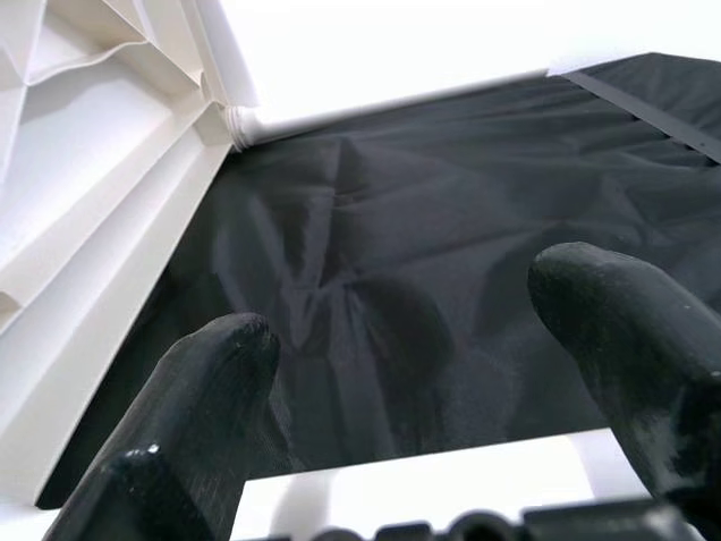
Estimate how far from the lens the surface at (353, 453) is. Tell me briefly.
The surface at (353, 453) has a depth from the camera of 16.7 centimeters.
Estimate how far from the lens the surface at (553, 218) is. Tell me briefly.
The surface at (553, 218) has a depth from the camera of 32.0 centimeters.
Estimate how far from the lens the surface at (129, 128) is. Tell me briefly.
The surface at (129, 128) has a depth from the camera of 35.3 centimeters.
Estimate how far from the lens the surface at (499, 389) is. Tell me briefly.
The surface at (499, 389) has a depth from the camera of 19.4 centimeters.
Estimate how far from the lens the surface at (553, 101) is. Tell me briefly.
The surface at (553, 101) has a depth from the camera of 48.6 centimeters.
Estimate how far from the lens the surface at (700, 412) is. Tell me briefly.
The surface at (700, 412) has a depth from the camera of 5.8 centimeters.
